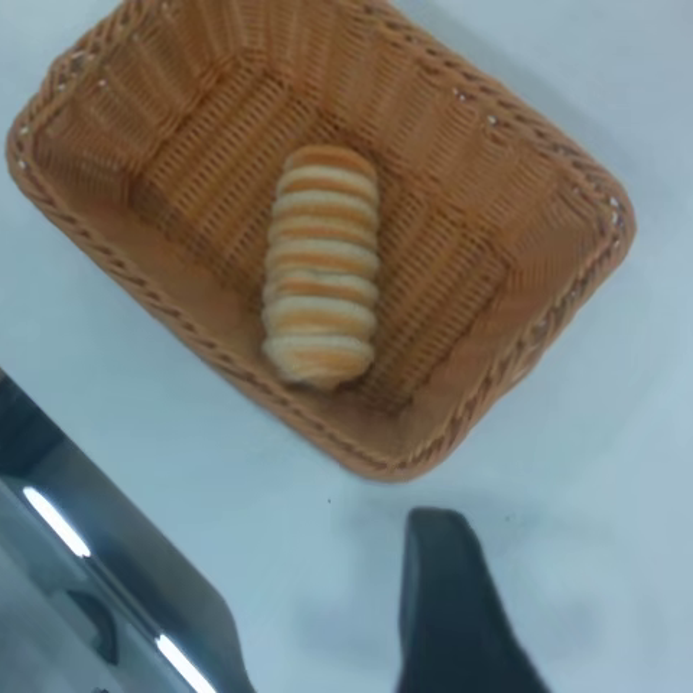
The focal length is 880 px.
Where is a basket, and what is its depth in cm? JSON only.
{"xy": [464, 188], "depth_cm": 51.0}
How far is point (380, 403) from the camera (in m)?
0.52
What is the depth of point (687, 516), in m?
0.49
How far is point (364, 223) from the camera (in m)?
0.48
